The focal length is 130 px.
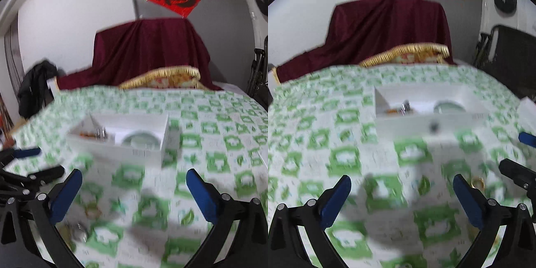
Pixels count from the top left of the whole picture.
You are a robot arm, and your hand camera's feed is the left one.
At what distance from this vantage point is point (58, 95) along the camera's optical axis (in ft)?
1.922

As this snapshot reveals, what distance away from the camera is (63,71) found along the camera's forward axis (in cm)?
91.7

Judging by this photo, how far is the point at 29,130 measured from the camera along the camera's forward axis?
0.366 m

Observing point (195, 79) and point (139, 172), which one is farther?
point (195, 79)

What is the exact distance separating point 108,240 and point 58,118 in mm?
420

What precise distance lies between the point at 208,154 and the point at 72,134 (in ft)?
0.845

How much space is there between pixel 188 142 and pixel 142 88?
342 millimetres

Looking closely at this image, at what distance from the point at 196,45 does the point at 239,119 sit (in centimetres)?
29.8

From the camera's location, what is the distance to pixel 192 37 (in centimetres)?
31.0

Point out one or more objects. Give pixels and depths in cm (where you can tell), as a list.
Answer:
- silver ring [80, 233]
- gold ring [92, 211]
- box [114, 150]: 18.7 cm
- dark jacket [36, 86]: 77.1 cm

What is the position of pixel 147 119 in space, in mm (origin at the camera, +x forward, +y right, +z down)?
(243, 25, -28)

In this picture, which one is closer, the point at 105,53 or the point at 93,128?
the point at 93,128

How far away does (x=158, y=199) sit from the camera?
0.476 ft

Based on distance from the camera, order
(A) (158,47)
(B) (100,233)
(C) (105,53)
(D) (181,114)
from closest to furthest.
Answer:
(B) (100,233) → (D) (181,114) → (A) (158,47) → (C) (105,53)

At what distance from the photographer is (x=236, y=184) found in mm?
127

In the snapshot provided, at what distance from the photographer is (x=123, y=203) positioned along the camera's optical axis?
14.8 centimetres

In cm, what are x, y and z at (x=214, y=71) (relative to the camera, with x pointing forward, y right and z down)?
(58.6, 48.7, -38.4)

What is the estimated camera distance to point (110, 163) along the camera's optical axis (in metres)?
0.206
